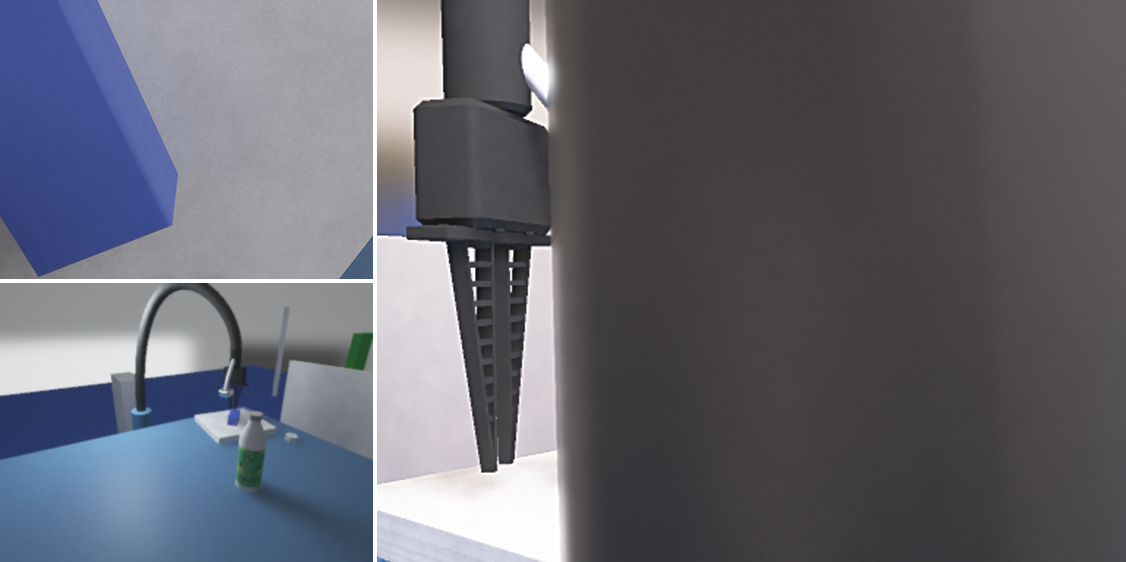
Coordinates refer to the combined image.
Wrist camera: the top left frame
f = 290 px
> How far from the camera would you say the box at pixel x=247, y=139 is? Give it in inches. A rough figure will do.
Approximately 4 in.
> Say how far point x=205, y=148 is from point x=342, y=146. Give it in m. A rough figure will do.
Looks like 0.05 m.
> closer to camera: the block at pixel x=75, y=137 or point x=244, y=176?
Closer: the block at pixel x=75, y=137
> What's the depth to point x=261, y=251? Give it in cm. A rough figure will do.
11 cm or so.
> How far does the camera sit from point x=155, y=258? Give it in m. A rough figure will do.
0.11 m.
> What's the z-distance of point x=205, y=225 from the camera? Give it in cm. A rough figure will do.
I'd say 11 cm.
